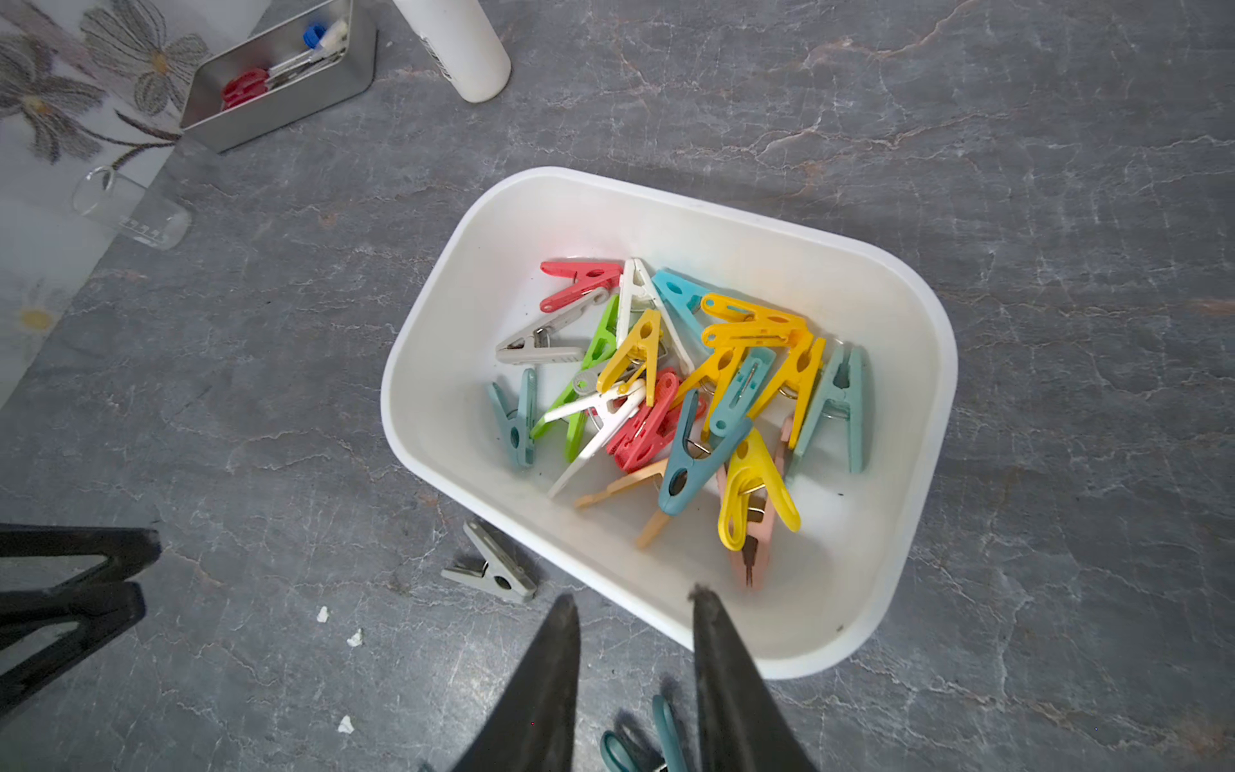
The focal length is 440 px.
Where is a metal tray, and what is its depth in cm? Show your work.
Position in the image: (220, 127)
Endpoints: (180, 126), (375, 30)
Apparent size = sqrt((375 - 180)^2 + (126 - 30)^2) = 217 px
Actual size: about 21.8 cm
Depth = focal length * actual size / apparent size = 440 * 21.8 / 217 = 44.2 cm
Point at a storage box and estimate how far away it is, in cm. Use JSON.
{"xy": [550, 213], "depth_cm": 25.4}
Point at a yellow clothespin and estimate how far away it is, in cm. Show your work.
Position in the image: (752, 468)
Endpoints: (721, 506), (781, 477)
Apparent size = sqrt((781 - 721)^2 + (506 - 477)^2) = 67 px
Actual size: about 3.0 cm
Depth = focal length * actual size / apparent size = 440 * 3.0 / 67 = 19.7 cm
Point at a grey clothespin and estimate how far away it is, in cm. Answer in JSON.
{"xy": [499, 580], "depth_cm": 23.9}
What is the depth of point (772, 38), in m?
0.305
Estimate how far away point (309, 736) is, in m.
0.253
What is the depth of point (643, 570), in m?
0.197
